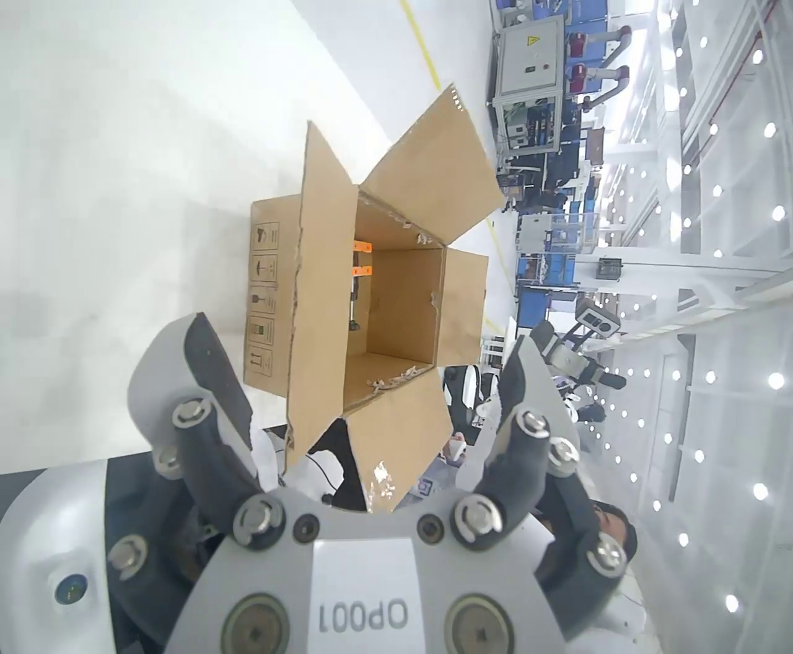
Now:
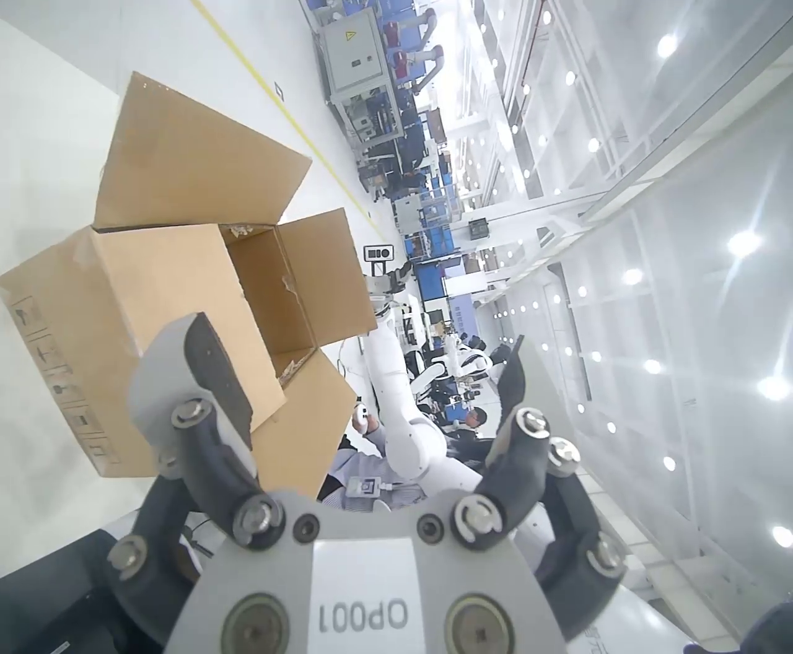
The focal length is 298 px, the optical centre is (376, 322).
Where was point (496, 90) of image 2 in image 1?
[677, 122]
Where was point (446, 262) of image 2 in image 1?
[557, 294]
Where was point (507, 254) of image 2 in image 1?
[632, 305]
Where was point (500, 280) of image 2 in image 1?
[614, 332]
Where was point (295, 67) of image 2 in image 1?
[467, 65]
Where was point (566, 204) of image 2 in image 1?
[725, 271]
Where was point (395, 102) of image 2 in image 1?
[560, 115]
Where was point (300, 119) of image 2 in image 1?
hidden
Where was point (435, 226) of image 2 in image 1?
[558, 252]
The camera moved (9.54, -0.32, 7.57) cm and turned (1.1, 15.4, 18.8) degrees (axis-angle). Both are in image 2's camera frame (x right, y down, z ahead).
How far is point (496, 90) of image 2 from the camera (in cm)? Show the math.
Match in image 1: (677, 122)
Lens distortion: too large to triangulate
Depth by eye ≈ 608.8 cm
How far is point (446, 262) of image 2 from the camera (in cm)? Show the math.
Match in image 1: (557, 294)
Lens distortion: small
With the camera's turn undone = (557, 294) rotated by (-1.1, -15.4, -18.8) degrees = (447, 264)
Parallax in y = 264 - 262 = 2 px, too small to triangulate
Depth by eye ≈ 763.3 cm
